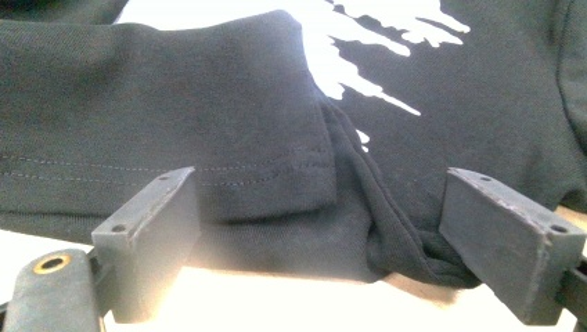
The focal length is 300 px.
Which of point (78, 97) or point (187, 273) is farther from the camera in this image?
point (78, 97)

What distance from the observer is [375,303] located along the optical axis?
89mm

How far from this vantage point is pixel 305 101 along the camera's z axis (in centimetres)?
10.7

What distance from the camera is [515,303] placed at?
6.3 cm

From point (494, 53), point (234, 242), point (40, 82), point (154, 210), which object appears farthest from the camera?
point (494, 53)

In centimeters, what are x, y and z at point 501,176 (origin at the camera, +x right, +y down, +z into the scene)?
(6.5, 0.3, 9.3)

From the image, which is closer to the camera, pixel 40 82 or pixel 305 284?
pixel 305 284

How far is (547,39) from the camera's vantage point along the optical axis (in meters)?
0.143

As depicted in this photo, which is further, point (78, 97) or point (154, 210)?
point (78, 97)

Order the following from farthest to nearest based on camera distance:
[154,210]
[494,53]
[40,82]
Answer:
1. [494,53]
2. [40,82]
3. [154,210]

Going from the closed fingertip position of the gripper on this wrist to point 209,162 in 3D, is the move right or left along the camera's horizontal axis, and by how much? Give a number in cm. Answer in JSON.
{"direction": "left", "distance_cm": 3.5}

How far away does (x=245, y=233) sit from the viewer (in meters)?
0.088

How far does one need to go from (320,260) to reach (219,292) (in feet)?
0.113

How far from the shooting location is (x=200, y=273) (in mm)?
85

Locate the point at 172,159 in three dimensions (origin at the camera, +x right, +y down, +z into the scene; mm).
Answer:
(-39, -2, 97)

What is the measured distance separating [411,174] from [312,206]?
0.034m

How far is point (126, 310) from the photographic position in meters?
0.062

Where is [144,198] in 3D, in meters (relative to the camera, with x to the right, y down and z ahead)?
(-0.035, 0.008, 0.072)

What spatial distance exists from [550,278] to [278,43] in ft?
0.377

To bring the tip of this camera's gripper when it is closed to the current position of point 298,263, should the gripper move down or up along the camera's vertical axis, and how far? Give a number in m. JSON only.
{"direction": "down", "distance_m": 0.020}

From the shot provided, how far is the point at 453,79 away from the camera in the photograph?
5.20 inches

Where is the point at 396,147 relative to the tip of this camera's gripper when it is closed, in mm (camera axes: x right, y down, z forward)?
(30, -13, 1)

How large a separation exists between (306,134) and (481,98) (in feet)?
0.269

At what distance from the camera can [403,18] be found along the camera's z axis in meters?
0.152

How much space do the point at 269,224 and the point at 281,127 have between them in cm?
3.2

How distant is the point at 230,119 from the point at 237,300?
59 millimetres

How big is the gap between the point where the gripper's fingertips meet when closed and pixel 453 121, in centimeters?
5.8
